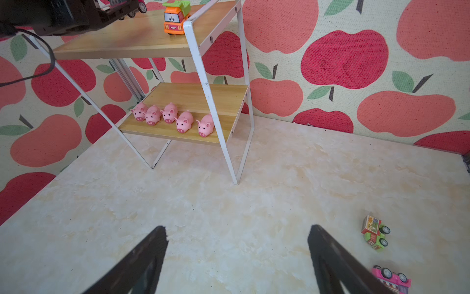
Which half of the picture (left or right) would you mask so that the pink truck at (395, 282) disappears?
=> Right.
If the pig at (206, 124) started tipping sideways toward the green-and-orange toy truck at (374, 230), which side of the pig, right or left as the camera sees it, would need a brace?
=> Right.
If you nudge a selection box from the pink truck at (395, 282) to the pig on this image using arrow keys, do you press right or left?
=> Left.
